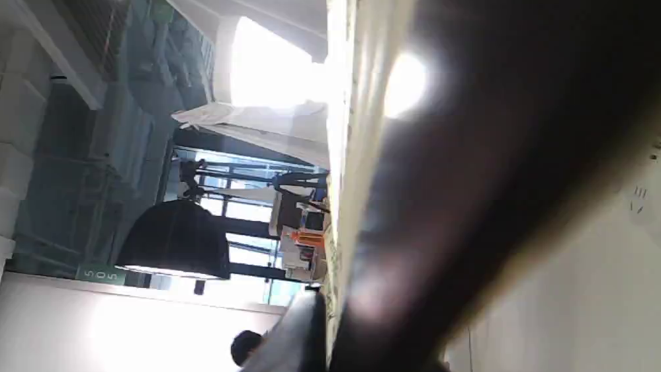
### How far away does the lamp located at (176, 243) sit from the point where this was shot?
393 cm

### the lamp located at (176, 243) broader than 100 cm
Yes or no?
no

